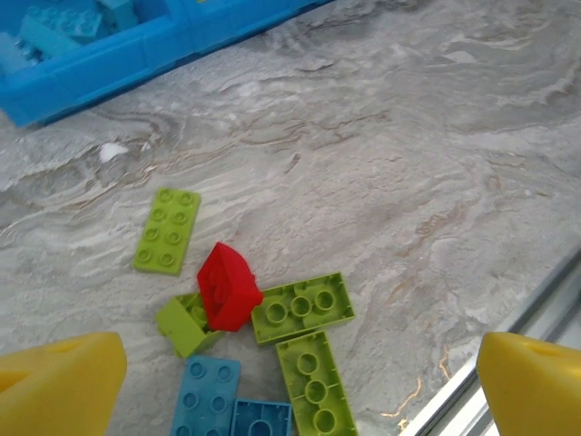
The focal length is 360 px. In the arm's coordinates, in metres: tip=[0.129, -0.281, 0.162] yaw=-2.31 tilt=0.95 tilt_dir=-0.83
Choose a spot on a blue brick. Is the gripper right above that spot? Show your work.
Blue brick: at (206, 399)
Where the gripper would land: (273, 387)
Error right in the picture: about -0.038 m
Error up in the picture: about -0.007 m
Picture right, in the arm's axes = (cos(yaw), sin(yaw)) = (cos(-2.31), sin(-2.31)) = (-0.674, -0.739)
Picture up, in the arm's axes = (-sin(yaw), cos(yaw)) = (0.739, -0.674)
Move = error right * picture right + error up * picture up = -0.038 * (-0.674, -0.739) + (-0.007) * (0.739, -0.674) = (0.020, 0.033) m
Goal = tip + move = (0.129, -0.281) + (0.020, 0.033) = (0.149, -0.248) m
Distance to move = sqrt(0.020^2 + 0.033^2) = 0.039 m
Lined up (within 0.02 m)? 0.039 >= 0.02, so no
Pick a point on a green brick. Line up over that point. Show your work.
Green brick: at (313, 383)
Where the gripper would land: (273, 387)
Error right in the picture: about 0.023 m
Error up in the picture: about 0.001 m
Picture right, in the arm's axes = (cos(yaw), sin(yaw)) = (cos(-2.31), sin(-2.31)) = (-0.674, -0.739)
Picture up, in the arm's axes = (-sin(yaw), cos(yaw)) = (0.739, -0.674)
Move = error right * picture right + error up * picture up = 0.023 * (-0.674, -0.739) + 0.001 * (0.739, -0.674) = (-0.015, -0.018) m
Goal = tip + move = (0.129, -0.281) + (-0.015, -0.018) = (0.114, -0.299) m
Distance to move = sqrt((-0.015)^2 + (-0.018)^2) = 0.023 m
Already lined up (within 0.02 m)? 0.023 >= 0.02, so no
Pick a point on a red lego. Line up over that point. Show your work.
Red lego: at (231, 292)
Where the gripper would land: (273, 387)
Error right in the picture: about -0.028 m
Error up in the picture: about 0.047 m
Picture right, in the arm's axes = (cos(yaw), sin(yaw)) = (cos(-2.31), sin(-2.31)) = (-0.674, -0.739)
Picture up, in the arm's axes = (-sin(yaw), cos(yaw)) = (0.739, -0.674)
Move = error right * picture right + error up * picture up = -0.028 * (-0.674, -0.739) + 0.047 * (0.739, -0.674) = (0.054, -0.011) m
Goal = tip + move = (0.129, -0.281) + (0.054, -0.011) = (0.183, -0.292) m
Distance to move = sqrt(0.054^2 + (-0.011)^2) = 0.055 m
Already lined up (within 0.02 m)? 0.055 >= 0.02, so no
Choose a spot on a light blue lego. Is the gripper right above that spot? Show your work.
Light blue lego: at (122, 17)
Where the gripper would land: (273, 387)
Error right in the picture: about -0.150 m
Error up in the picture: about 0.306 m
Picture right, in the arm's axes = (cos(yaw), sin(yaw)) = (cos(-2.31), sin(-2.31)) = (-0.674, -0.739)
Picture up, in the arm's axes = (-sin(yaw), cos(yaw)) = (0.739, -0.674)
Move = error right * picture right + error up * picture up = -0.150 * (-0.674, -0.739) + 0.306 * (0.739, -0.674) = (0.327, -0.095) m
Goal = tip + move = (0.129, -0.281) + (0.327, -0.095) = (0.456, -0.376) m
Distance to move = sqrt(0.327^2 + (-0.095)^2) = 0.341 m
Lined up (within 0.02 m)? 0.341 >= 0.02, so no
